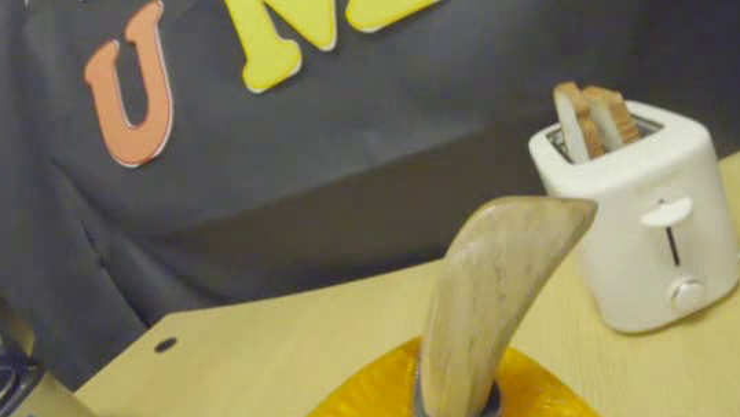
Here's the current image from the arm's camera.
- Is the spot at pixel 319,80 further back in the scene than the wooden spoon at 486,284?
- yes
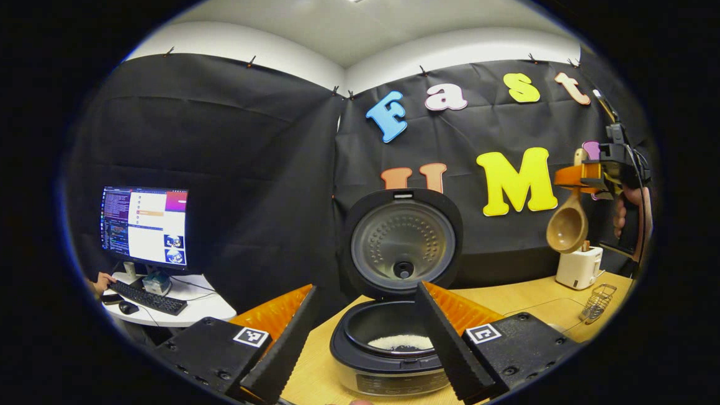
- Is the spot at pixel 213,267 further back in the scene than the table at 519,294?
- yes
